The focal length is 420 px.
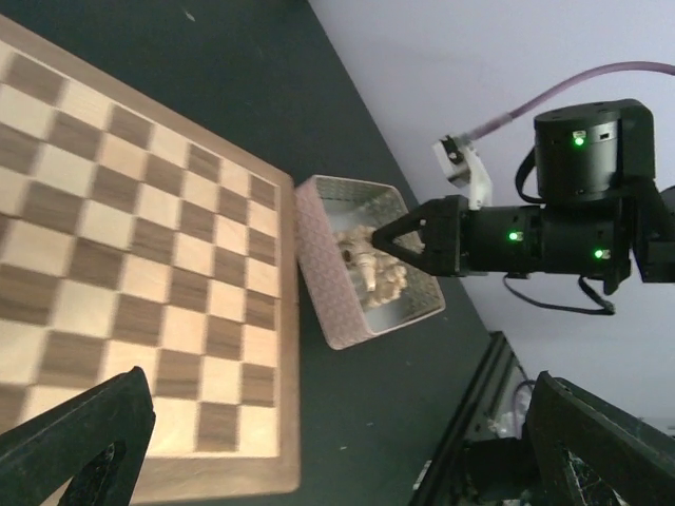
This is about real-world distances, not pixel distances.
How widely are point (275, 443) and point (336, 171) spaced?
351 millimetres

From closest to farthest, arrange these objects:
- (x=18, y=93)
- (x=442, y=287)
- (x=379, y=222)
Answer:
1. (x=18, y=93)
2. (x=379, y=222)
3. (x=442, y=287)

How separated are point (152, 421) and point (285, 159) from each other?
0.402 meters

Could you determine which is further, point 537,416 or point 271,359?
point 271,359

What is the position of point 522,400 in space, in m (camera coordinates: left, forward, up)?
(-0.294, 0.662, -0.231)

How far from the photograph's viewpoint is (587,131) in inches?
10.65

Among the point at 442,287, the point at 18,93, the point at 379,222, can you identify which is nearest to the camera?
the point at 18,93

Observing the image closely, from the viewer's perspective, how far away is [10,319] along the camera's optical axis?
20.5 centimetres

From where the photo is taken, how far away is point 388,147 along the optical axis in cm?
75.6

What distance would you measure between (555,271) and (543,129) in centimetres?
10.7

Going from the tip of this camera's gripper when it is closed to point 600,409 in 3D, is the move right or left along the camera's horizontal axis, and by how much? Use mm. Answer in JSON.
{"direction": "right", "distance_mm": 46}

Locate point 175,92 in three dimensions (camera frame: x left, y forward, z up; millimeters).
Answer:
(154, 386, 154)

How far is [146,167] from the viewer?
0.301m

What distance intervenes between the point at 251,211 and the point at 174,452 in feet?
0.655

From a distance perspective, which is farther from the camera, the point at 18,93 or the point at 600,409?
the point at 18,93

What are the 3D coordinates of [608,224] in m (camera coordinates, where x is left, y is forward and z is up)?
(-0.189, 0.288, 0.023)

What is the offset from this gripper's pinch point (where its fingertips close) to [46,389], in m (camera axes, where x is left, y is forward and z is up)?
(0.147, 0.109, -0.034)

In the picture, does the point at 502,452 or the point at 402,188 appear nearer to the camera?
the point at 502,452

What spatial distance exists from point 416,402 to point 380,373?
64mm

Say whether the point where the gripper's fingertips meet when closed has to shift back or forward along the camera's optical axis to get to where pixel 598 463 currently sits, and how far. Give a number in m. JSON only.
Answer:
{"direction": "back", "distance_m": 0.025}

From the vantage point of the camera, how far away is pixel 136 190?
28.7cm

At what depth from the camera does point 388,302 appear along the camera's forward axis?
504 mm

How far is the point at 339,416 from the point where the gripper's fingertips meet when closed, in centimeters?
30.1

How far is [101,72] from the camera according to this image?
307mm

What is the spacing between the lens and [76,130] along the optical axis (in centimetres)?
27.3

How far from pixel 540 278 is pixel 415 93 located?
1.242 ft

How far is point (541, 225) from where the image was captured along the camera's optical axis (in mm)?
316
